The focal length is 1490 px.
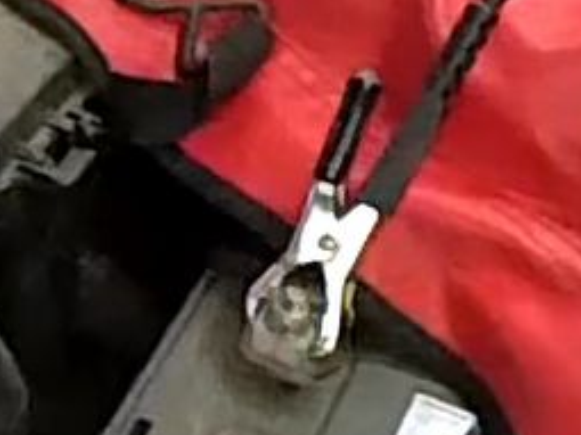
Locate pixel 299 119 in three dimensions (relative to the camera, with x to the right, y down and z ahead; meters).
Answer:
(0.003, -0.029, 0.439)

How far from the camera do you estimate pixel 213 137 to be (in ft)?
1.460

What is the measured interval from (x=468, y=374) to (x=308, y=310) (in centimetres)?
5.0

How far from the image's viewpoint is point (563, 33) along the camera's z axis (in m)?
0.413

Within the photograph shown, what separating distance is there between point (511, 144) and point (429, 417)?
7.9 cm

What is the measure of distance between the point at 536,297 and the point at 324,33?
111 millimetres

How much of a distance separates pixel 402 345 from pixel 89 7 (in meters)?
0.141

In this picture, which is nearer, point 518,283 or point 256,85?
point 518,283

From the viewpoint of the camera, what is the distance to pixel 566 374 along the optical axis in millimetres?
400

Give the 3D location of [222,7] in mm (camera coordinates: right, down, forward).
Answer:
(-21, -65, 462)

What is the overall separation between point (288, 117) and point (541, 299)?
0.092 metres

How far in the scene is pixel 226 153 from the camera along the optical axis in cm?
44.3

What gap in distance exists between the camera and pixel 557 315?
0.402 m

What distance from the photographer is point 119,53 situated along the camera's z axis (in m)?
0.451

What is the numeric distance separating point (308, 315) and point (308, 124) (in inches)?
2.70

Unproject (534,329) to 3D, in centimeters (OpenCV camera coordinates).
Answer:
(6.4, 2.9, 40.5)

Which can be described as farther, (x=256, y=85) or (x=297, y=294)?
(x=256, y=85)

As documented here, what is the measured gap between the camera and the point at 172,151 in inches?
17.66

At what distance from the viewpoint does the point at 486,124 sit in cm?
42.3

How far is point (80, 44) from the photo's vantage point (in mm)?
449
